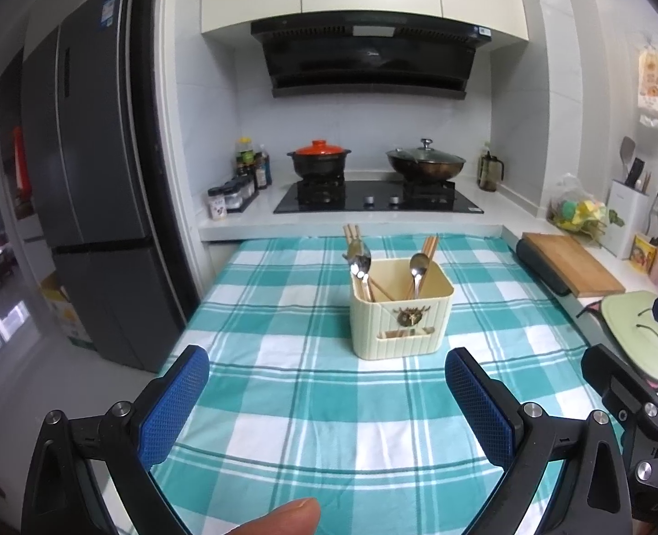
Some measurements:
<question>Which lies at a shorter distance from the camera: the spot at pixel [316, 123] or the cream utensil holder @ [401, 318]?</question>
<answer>cream utensil holder @ [401, 318]</answer>
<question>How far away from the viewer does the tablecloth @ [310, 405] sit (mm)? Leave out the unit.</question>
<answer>378</answer>
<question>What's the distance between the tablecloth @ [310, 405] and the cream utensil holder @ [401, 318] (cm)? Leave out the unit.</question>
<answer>18.5</answer>
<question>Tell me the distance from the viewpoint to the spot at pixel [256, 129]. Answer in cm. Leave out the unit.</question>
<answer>120.5</answer>
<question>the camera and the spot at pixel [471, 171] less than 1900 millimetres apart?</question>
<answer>yes</answer>
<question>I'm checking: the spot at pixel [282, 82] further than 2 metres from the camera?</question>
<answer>no</answer>
